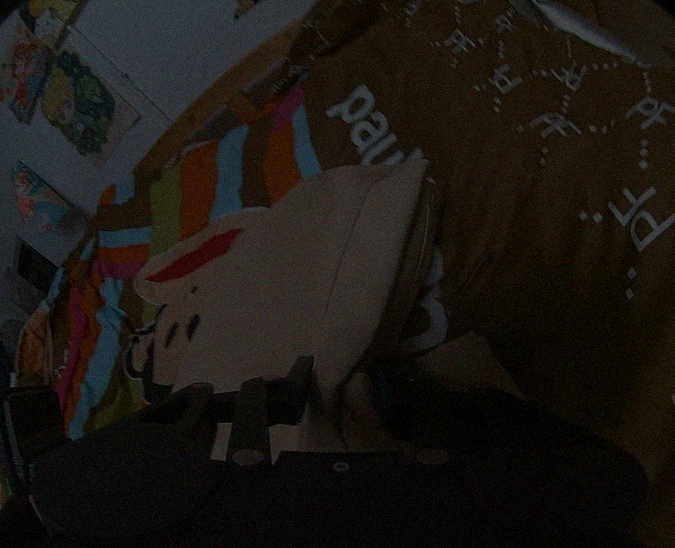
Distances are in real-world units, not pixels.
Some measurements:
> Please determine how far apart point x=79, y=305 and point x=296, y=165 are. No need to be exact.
585 millimeters
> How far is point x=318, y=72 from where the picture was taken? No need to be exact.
437 millimeters
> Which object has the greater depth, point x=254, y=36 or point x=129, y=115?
point x=129, y=115
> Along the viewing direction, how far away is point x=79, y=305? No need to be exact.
530 millimeters
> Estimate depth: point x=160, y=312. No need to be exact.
478 millimeters
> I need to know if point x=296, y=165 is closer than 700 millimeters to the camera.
yes
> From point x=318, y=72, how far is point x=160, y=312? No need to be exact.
490 millimeters
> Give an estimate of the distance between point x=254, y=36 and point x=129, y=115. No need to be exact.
392 millimeters
